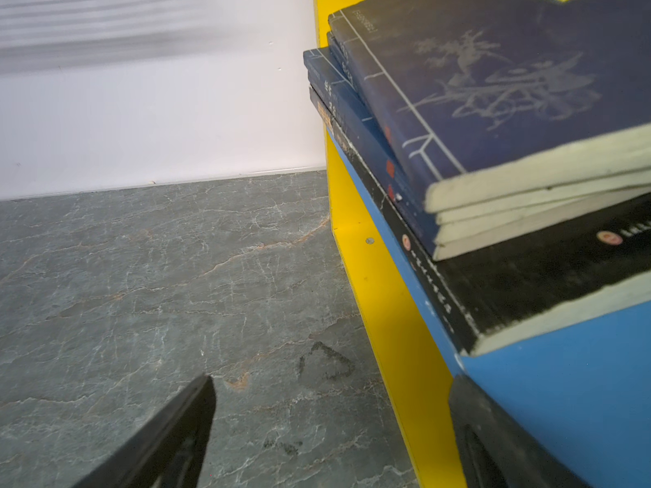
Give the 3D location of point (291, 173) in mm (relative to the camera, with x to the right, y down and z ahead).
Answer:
(-55, -109, 452)

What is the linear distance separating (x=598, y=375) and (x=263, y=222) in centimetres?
34.5

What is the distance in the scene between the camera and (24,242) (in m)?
0.393

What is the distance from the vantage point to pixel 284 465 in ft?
0.661

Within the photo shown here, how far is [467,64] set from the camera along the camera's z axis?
10.0 centimetres

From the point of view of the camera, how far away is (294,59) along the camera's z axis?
1.239 feet

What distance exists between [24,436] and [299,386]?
221mm

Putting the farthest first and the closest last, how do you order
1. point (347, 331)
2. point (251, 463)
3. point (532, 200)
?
point (347, 331) > point (251, 463) > point (532, 200)

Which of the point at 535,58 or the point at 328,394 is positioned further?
the point at 328,394

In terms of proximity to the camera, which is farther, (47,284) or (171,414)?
(47,284)

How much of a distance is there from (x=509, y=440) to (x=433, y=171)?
0.063 metres

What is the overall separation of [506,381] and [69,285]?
43.4cm

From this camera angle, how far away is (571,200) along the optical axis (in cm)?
8.4

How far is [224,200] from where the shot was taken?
41.7cm

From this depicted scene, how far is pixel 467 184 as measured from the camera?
2.82 inches

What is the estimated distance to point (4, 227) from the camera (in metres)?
0.421

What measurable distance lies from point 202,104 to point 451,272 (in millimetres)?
444

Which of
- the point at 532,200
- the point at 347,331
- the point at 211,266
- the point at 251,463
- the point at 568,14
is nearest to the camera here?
the point at 532,200

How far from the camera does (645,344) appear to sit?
8.4 cm

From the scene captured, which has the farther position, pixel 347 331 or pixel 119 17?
pixel 119 17

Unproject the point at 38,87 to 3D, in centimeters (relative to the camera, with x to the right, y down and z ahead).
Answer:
(-40.7, -20.8, 39.3)

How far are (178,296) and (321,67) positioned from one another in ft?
0.859

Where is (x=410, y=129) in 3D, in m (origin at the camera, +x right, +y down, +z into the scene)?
(0.027, -0.034, 0.086)
